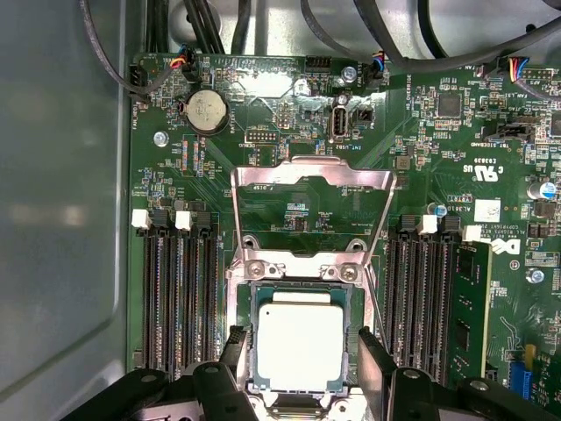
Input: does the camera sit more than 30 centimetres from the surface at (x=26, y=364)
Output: No.
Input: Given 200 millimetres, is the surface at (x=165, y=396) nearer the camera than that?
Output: Yes.
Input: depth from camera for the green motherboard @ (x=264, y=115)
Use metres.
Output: 0.178 metres.
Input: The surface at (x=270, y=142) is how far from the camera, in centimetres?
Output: 17.8 centimetres.
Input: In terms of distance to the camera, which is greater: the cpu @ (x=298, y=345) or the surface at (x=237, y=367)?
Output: The cpu @ (x=298, y=345).
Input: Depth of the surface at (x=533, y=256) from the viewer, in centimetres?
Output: 17.9 centimetres.
